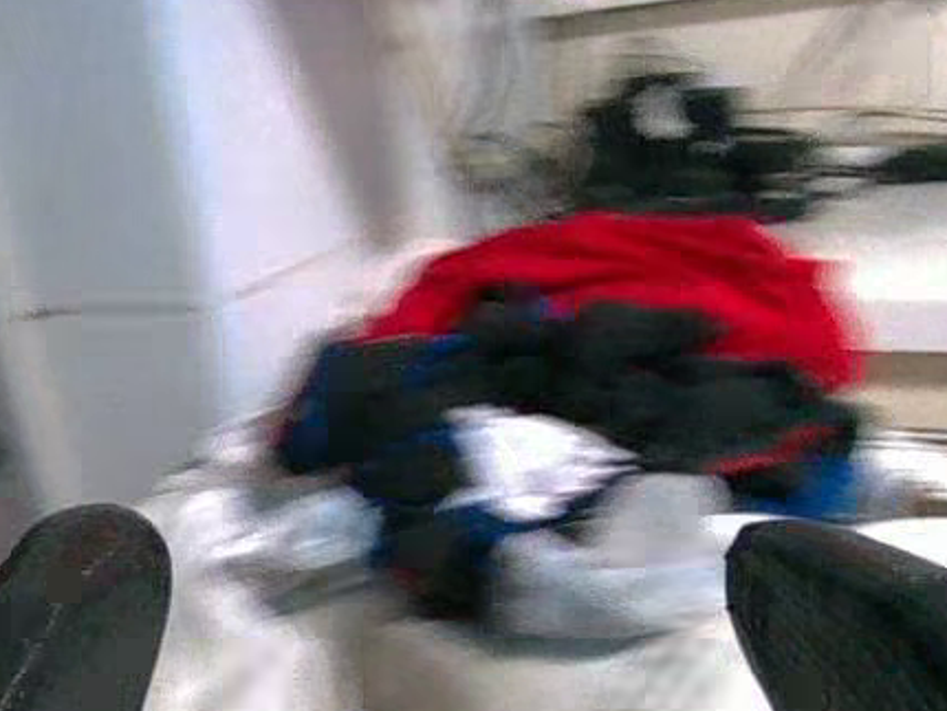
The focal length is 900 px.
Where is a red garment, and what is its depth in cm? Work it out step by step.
Pixel: (719, 265)
Opposite edges: (427, 264), (837, 309)
Size in the image = sqrt((837 - 427)**2 + (309 - 264)**2) = 412 px
Actual size ~ 17.4 cm
Depth = focal length * actual size / size in the image = 900 * 17.4 / 412 = 38.0 cm
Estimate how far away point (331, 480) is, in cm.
30.0
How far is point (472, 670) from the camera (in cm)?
23.0
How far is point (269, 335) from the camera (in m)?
0.53
